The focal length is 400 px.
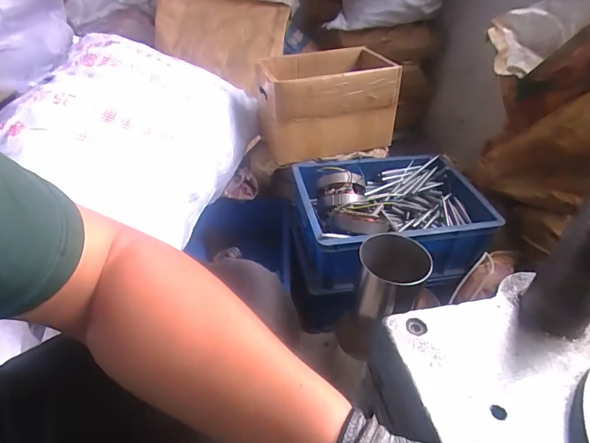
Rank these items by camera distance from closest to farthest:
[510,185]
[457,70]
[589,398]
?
1. [589,398]
2. [510,185]
3. [457,70]

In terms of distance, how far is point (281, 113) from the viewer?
3.021 ft

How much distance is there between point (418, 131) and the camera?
1.690 meters

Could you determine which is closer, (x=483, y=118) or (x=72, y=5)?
(x=483, y=118)

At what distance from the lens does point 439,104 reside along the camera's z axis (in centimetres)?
150.8

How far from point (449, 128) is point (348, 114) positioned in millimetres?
754

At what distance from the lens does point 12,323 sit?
0.613 m

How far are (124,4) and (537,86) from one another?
1.511 m

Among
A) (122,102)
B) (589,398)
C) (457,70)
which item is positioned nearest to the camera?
(589,398)

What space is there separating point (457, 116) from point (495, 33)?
0.547 meters

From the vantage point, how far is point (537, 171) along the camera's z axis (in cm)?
90.8

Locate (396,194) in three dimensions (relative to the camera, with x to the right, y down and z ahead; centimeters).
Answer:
(25.6, -6.9, 100.0)

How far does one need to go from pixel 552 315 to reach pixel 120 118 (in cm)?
75.3

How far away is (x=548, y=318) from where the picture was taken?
0.409 m

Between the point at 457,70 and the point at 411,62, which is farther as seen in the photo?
the point at 411,62

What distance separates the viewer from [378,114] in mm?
983

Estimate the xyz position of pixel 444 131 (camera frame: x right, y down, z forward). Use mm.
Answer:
(598, -358, 1580)

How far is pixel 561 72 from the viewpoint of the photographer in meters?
0.847

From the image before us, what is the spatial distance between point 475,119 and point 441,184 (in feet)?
1.892

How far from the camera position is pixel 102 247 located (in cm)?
29.0

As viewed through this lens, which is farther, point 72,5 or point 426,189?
point 72,5

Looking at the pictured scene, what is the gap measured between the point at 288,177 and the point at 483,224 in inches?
19.19

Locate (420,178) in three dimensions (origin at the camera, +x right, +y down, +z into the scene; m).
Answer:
(0.325, -0.111, 1.023)
